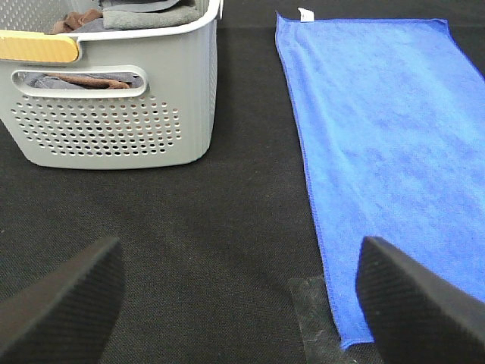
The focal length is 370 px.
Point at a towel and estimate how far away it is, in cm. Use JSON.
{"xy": [386, 143], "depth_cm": 51.0}
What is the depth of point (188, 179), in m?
0.460
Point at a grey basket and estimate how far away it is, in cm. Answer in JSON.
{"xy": [114, 114], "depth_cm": 39.1}
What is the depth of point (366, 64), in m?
0.638
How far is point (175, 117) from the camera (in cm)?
40.6
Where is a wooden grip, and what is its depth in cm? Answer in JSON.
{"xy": [38, 47], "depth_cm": 31.2}
